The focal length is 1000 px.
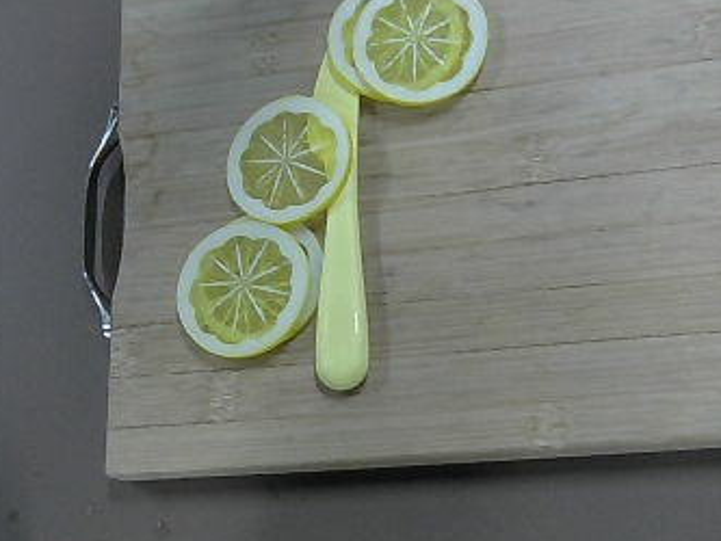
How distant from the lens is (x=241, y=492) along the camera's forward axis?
0.417 m

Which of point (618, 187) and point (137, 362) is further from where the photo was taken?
point (137, 362)

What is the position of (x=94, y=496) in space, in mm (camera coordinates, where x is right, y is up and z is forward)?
(-117, -99, 433)

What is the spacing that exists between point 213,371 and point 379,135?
0.123 m

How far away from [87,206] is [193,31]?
0.095 m

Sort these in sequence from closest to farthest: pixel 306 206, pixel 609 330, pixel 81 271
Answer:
pixel 609 330, pixel 306 206, pixel 81 271

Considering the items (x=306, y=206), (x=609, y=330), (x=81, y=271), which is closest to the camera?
(x=609, y=330)

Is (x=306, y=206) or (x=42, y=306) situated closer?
(x=306, y=206)

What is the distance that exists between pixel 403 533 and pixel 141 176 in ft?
0.649

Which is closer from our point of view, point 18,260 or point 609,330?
point 609,330

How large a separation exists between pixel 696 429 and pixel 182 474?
0.206m

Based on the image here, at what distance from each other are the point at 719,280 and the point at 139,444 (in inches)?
9.55

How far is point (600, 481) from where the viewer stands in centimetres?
38.2

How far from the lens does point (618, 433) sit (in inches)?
14.64

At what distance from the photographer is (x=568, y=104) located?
417mm

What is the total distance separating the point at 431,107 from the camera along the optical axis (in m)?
0.430

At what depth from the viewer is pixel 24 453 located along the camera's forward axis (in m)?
0.447

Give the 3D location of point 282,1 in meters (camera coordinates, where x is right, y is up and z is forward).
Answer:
(-0.035, 0.122, 0.466)

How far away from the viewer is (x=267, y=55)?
460 mm

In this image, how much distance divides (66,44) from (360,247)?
7.97 inches

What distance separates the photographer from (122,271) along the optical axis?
0.444 metres

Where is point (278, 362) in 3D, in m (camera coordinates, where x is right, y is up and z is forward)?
(-0.034, -0.038, 0.413)

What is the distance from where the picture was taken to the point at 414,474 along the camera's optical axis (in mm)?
401
